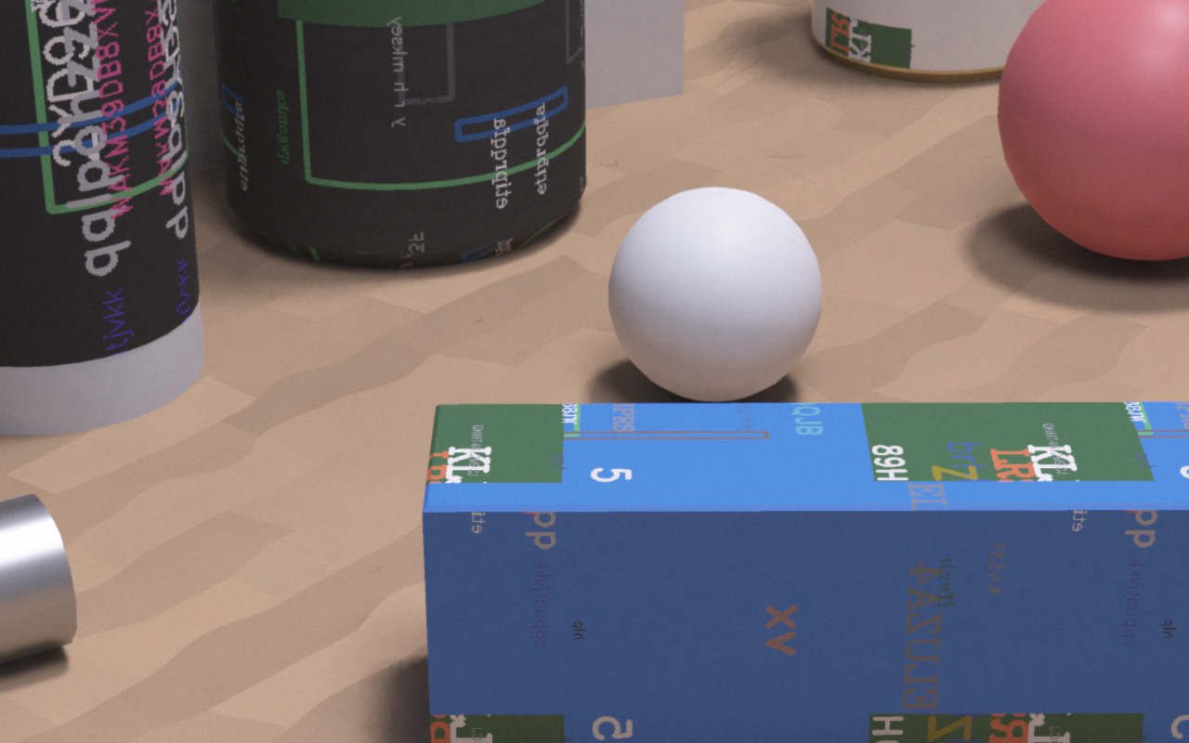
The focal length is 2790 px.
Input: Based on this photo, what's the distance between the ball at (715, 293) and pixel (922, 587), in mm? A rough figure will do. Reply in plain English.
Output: About 120 millimeters apart.
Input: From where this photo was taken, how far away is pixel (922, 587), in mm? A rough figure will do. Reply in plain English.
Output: It's about 432 millimeters away.
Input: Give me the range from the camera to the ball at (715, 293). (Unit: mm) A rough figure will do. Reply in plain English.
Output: 537 millimeters, roughly.
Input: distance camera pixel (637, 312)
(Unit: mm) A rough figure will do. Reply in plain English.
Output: I'd say 545 millimeters.
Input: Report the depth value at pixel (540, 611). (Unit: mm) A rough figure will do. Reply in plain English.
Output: The camera is 434 millimeters from pixel (540, 611).
